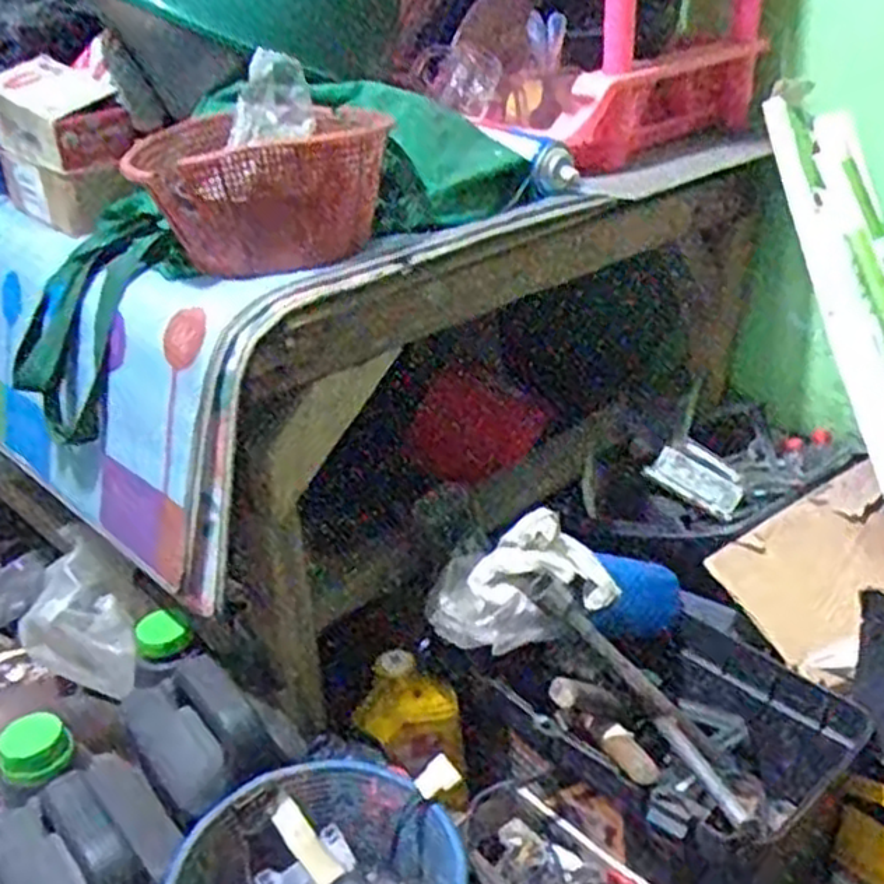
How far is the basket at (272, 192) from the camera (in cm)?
83.2
